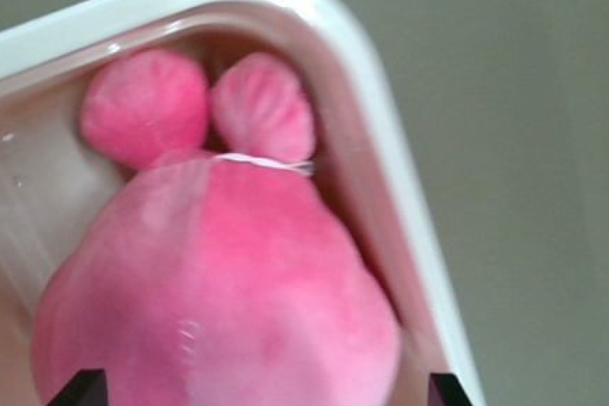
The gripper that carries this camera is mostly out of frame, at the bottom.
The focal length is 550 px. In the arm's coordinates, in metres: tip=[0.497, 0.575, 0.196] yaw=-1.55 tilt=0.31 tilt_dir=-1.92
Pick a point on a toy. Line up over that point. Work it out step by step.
Toy: at (229, 309)
Spot straight below the gripper: (246, 320)
Offset right in the image: about -0.006 m
Offset up in the image: about 0.005 m
Image right, in the arm's axes = (cos(yaw), sin(yaw)) = (cos(-1.55), sin(-1.55)) = (0.021, -1.000)
Image up, in the arm's axes = (-sin(yaw), cos(yaw)) = (1.000, 0.021)
Move = offset right * image right + offset up * image up = -0.006 * (0.021, -1.000) + 0.005 * (1.000, 0.021) = (0.005, 0.006) m
Goal = tip + move = (0.497, 0.575) + (0.005, 0.006) = (0.502, 0.581) m
Distance to move = sqrt(0.005^2 + 0.006^2) = 0.008 m
Lined up already (within 0.02 m)? 0.008 < 0.02, so yes
